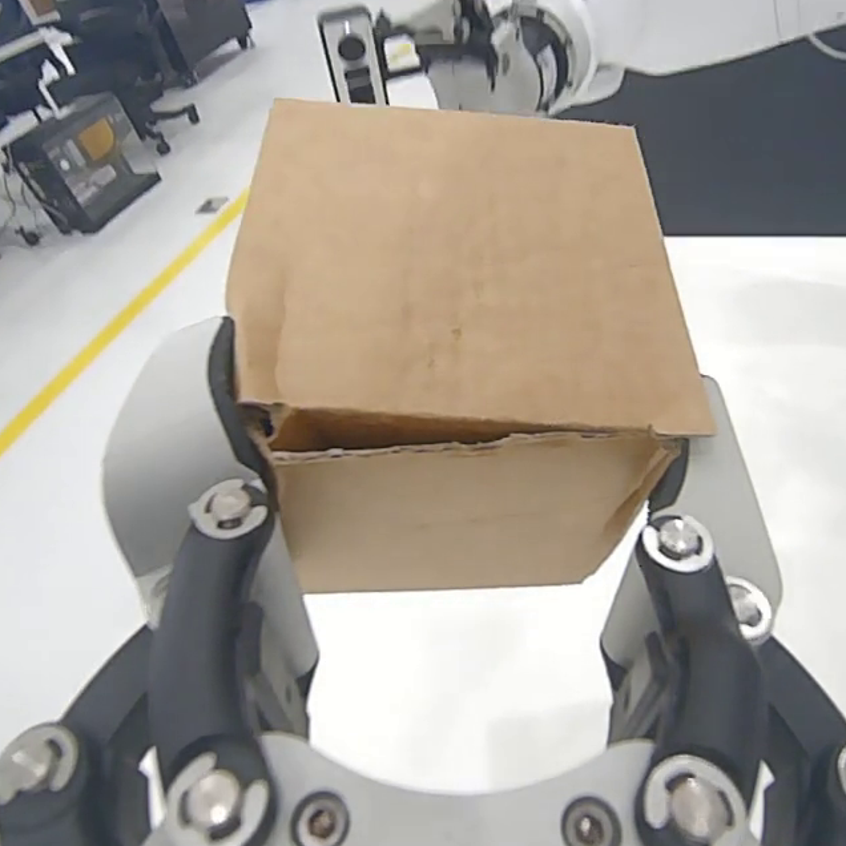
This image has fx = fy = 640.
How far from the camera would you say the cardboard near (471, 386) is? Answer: Roughly 10.2 cm from the viewpoint.
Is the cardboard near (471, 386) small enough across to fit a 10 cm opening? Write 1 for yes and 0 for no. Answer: 1
